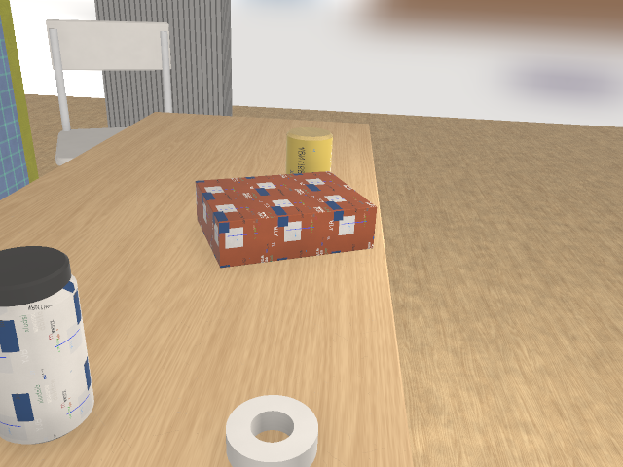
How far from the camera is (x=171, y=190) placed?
0.91m

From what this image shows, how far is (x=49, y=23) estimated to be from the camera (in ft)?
6.23

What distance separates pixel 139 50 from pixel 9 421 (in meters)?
1.90

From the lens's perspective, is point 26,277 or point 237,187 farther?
point 237,187

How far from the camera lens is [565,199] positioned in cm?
297.7

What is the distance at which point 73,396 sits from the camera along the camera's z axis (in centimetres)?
39.6

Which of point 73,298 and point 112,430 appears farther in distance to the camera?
point 112,430

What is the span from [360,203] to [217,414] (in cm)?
36.5

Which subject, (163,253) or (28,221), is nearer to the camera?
(163,253)

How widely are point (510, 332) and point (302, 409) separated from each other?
1.49 meters

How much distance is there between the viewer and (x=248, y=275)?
647 mm

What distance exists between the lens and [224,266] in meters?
0.66

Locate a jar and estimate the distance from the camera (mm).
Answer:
(41,347), 364 mm

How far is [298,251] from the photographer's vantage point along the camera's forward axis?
69.2cm

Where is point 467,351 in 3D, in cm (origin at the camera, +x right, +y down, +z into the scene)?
(47.1, 35.7, 163.9)

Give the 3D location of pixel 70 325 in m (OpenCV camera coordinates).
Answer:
(-0.168, 0.064, 0.379)

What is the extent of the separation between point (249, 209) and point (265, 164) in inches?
16.03

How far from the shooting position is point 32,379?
14.54 inches
